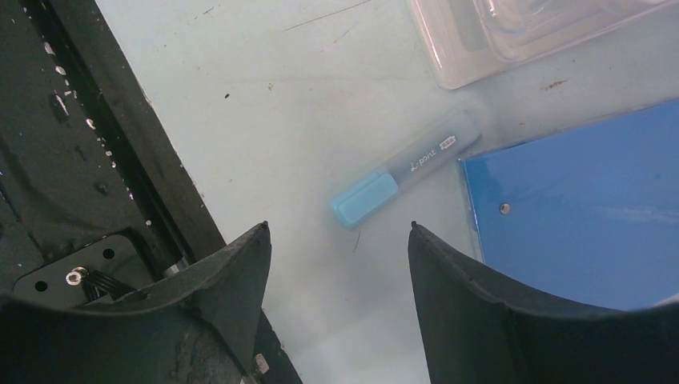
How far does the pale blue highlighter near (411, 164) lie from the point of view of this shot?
23.1 centimeters

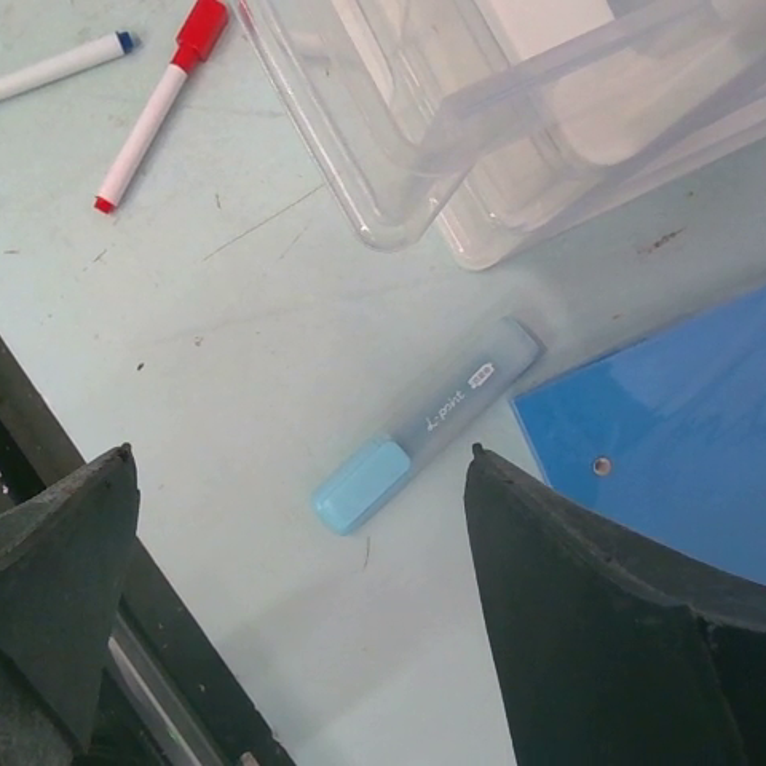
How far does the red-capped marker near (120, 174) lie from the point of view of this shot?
29.9 centimeters

